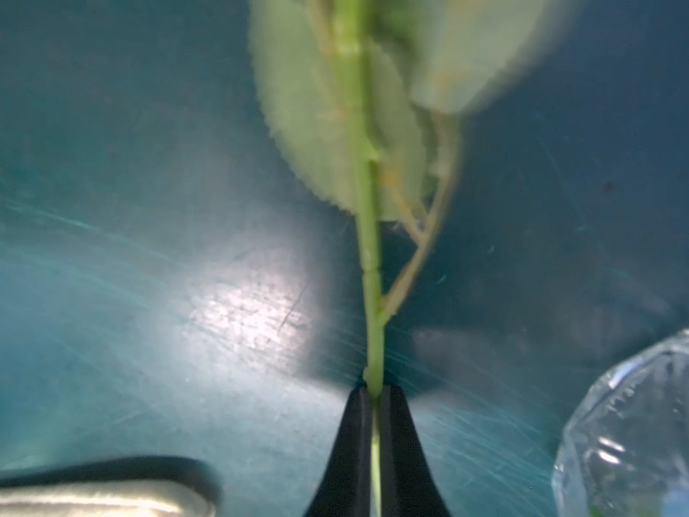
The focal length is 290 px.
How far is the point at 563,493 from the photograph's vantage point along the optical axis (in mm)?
100

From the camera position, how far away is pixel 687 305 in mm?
74

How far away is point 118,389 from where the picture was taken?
4.05 inches

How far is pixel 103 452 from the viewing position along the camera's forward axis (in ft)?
0.370

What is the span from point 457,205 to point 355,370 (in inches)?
2.17

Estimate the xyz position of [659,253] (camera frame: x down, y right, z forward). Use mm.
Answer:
(-1, 83, 70)

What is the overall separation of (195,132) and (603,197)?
3.91 inches

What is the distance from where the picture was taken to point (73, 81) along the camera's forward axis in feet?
0.216

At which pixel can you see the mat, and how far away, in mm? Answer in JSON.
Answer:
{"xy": [129, 224], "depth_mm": 77}

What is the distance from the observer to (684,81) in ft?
0.188

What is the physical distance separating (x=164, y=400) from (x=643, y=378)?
0.149 m

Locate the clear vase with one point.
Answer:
[675, 403]

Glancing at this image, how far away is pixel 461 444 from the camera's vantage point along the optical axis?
0.101 metres

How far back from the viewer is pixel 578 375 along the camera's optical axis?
0.279ft

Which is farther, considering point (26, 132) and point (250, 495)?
point (250, 495)

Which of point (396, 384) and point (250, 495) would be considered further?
point (250, 495)

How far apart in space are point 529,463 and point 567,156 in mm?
99

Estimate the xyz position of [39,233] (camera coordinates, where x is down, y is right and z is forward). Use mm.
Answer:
(-6, -80, 82)

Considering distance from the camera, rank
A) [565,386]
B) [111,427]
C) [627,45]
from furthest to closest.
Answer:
[111,427] > [565,386] > [627,45]
